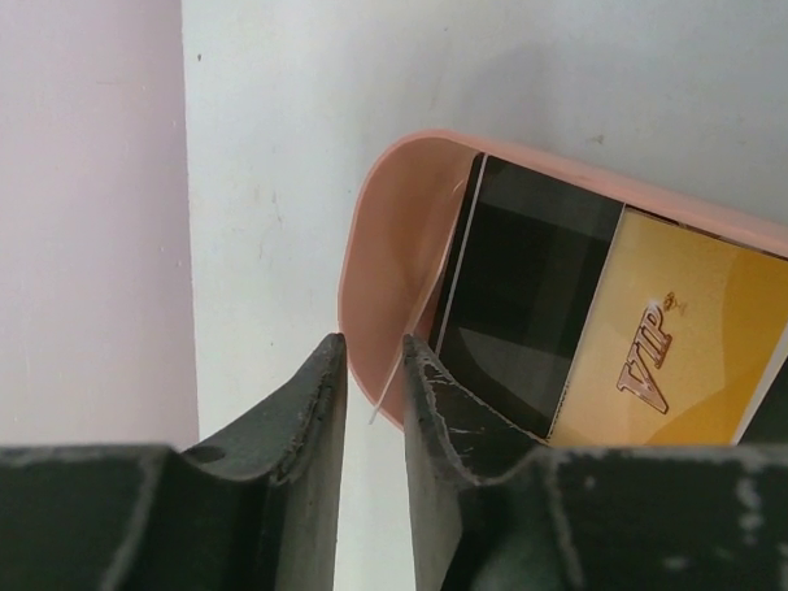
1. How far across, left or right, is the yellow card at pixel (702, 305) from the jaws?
Right: 3.2 in
